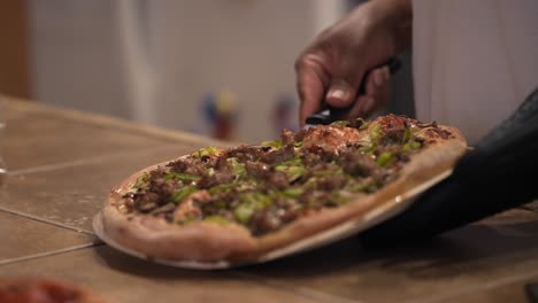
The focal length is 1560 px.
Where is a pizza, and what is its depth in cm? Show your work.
Location: (273, 187)
Opposite edges: (104, 232), (462, 142)
Apparent span = √((462 − 104)² + (232 − 142)²) = 369 px
True span ≈ 30.0 cm
Depth = focal length × true span ÷ apparent span = 1560 × 30.0 ÷ 369 = 126.8 cm
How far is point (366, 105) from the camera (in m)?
1.737
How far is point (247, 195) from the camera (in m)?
1.256
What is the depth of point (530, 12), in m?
1.561
